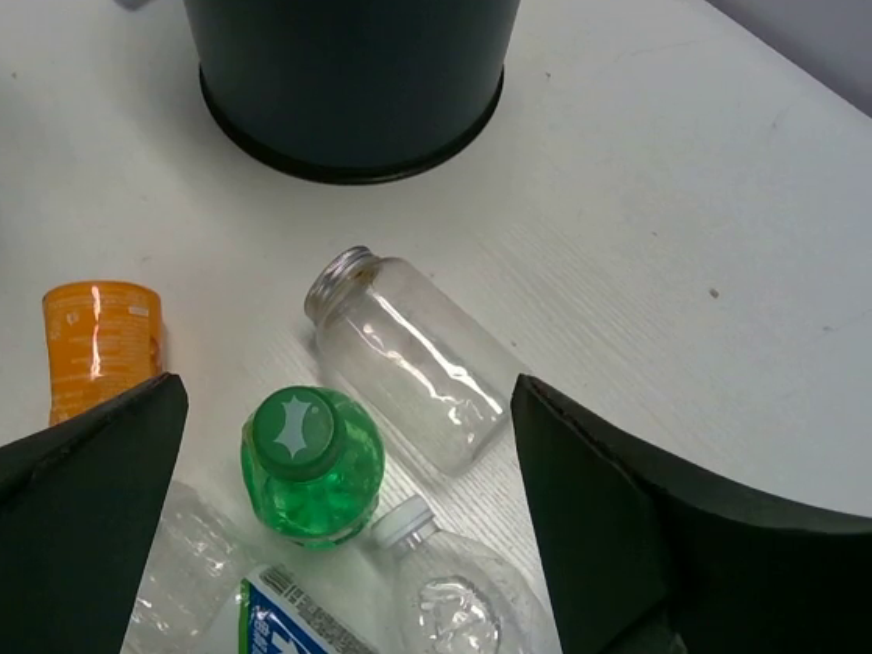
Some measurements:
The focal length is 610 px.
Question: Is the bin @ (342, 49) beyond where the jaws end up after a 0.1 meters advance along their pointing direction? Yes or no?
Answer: yes

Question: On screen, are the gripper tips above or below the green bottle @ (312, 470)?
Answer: above

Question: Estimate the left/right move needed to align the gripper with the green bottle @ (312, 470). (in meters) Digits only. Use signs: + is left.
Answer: +0.014

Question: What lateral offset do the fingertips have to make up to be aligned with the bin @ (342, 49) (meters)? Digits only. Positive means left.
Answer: +0.012

